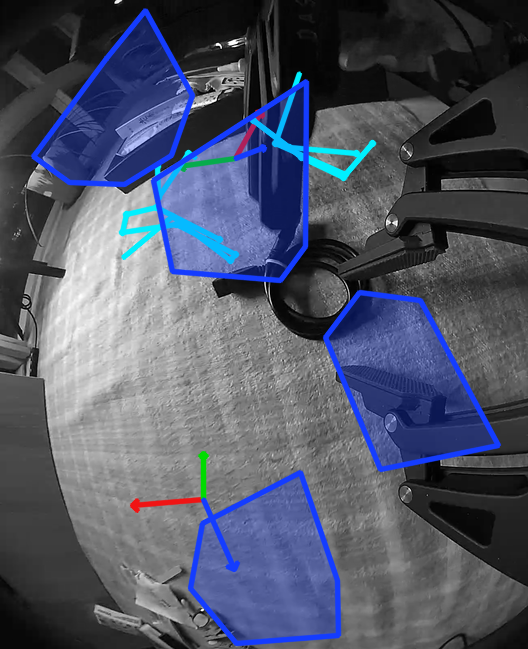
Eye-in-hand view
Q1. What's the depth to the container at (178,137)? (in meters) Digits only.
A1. 0.204

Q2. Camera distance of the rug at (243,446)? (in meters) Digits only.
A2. 0.133

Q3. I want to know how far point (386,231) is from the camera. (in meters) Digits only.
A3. 0.081

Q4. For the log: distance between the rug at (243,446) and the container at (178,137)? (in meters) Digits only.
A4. 0.301

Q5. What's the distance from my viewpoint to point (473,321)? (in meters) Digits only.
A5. 0.106

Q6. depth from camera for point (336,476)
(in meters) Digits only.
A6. 0.113

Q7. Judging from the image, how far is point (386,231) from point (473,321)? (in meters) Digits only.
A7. 0.080

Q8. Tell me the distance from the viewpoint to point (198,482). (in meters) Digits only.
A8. 0.136

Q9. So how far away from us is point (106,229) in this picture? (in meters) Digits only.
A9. 0.255

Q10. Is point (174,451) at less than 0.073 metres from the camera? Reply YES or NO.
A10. NO

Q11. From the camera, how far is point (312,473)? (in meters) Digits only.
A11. 0.117

